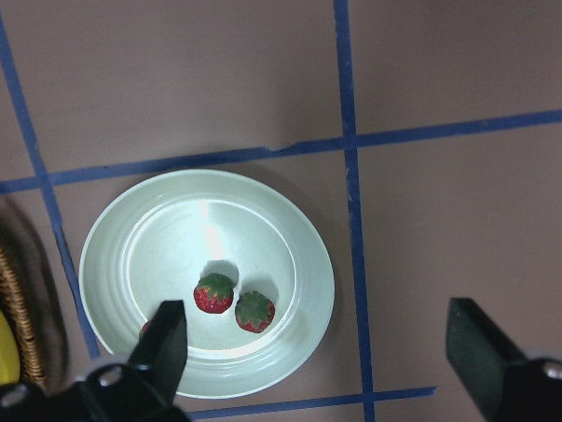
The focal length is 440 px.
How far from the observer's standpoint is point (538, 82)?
0.32m

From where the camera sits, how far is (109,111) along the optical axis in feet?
1.07

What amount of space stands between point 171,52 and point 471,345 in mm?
276

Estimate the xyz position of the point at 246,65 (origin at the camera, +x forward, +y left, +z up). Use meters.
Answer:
(0.315, 0.025, 0.105)

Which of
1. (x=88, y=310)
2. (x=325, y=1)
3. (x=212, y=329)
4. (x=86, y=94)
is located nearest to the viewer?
(x=325, y=1)

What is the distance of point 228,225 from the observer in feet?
1.14

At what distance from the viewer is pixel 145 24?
30.7 cm

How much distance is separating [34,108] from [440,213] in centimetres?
32.4

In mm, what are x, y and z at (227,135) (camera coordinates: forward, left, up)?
(331, 40, 57)

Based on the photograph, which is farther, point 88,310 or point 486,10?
point 88,310

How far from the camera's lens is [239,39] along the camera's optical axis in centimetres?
31.0

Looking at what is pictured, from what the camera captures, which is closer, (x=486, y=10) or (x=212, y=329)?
(x=486, y=10)

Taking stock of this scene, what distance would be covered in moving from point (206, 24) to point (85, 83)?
100mm

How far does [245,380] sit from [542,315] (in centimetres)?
26.4

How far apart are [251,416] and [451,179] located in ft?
0.92

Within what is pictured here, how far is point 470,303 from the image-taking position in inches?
5.41

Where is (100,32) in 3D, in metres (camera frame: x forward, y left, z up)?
(0.309, 0.129, 0.127)

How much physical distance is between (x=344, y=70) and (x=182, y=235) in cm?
17.9

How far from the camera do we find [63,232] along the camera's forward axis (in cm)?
35.6

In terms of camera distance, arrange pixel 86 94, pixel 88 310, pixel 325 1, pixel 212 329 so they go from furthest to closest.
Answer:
pixel 212 329 > pixel 88 310 > pixel 86 94 > pixel 325 1

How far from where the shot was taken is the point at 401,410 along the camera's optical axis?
0.41m

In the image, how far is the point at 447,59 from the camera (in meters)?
0.31
